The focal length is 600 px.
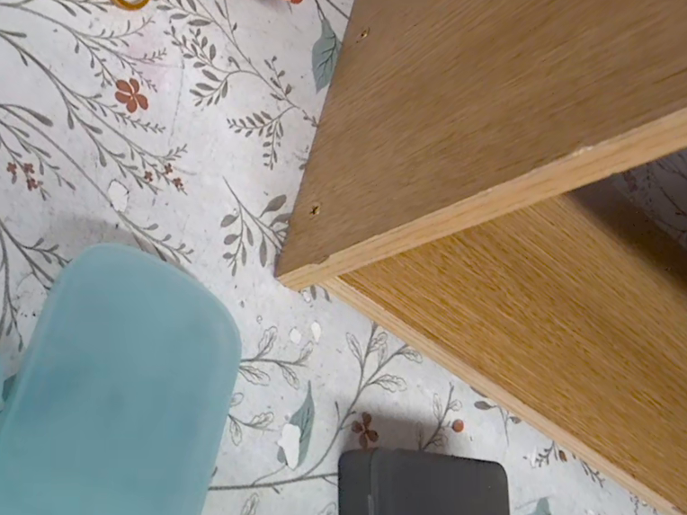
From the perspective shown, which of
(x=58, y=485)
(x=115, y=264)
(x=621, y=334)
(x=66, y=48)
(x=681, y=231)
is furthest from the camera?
(x=681, y=231)

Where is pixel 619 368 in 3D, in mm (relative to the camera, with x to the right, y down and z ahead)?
(127, 54, 362)

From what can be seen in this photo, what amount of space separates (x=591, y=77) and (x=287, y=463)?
151mm

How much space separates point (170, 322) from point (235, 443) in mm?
55

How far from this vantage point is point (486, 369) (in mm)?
297

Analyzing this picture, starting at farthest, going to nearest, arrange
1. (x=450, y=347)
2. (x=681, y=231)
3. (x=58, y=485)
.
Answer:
1. (x=681, y=231)
2. (x=450, y=347)
3. (x=58, y=485)

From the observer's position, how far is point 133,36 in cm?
24.2

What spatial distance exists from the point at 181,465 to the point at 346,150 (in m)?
0.14

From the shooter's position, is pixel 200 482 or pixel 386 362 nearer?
pixel 200 482

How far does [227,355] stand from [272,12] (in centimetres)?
16.4

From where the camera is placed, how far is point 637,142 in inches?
6.84

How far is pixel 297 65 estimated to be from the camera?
0.982 ft

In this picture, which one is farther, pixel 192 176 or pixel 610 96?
pixel 192 176

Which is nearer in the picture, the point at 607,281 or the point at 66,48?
the point at 66,48

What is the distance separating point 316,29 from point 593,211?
176mm

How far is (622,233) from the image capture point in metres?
0.40

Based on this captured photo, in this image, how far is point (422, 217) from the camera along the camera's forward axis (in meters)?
0.21

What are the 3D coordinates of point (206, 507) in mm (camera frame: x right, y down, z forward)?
(-48, 85, 211)

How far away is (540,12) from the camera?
8.62 inches

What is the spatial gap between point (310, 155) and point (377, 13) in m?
0.07

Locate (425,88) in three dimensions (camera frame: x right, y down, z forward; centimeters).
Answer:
(2.5, -5.6, 24.7)

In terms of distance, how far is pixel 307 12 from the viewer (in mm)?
314

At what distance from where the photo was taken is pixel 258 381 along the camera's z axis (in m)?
0.24
